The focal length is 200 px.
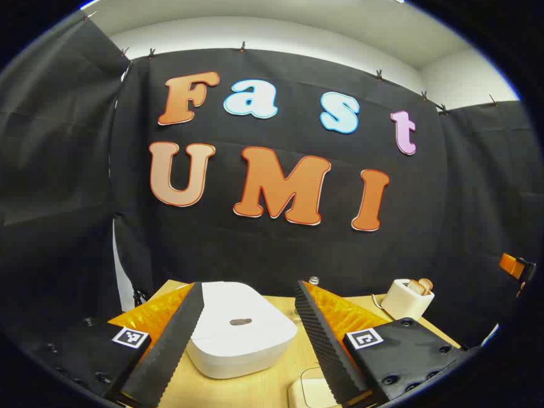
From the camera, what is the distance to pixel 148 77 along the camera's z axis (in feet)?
2.266

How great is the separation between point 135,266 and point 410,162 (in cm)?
158.3

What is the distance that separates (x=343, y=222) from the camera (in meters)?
0.740

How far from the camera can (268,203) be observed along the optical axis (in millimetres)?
748

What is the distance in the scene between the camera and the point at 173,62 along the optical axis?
0.701 metres

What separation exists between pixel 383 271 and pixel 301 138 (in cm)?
75.8

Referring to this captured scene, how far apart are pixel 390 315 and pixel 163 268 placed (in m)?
1.074

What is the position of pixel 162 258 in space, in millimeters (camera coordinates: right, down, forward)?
(-526, 304, 828)

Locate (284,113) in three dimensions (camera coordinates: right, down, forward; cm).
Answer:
(5.9, -41.4, 73.2)

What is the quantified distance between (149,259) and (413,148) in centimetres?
152.8

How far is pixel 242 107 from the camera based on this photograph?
2.408 ft

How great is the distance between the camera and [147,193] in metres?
0.799

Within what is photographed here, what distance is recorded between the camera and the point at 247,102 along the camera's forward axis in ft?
2.410

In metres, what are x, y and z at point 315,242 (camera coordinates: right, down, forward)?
(0.163, 0.163, 0.723)

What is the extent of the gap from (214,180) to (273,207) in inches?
10.23

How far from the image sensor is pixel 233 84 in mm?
732

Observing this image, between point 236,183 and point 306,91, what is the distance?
1.816 feet

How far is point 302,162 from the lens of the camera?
71.2 cm
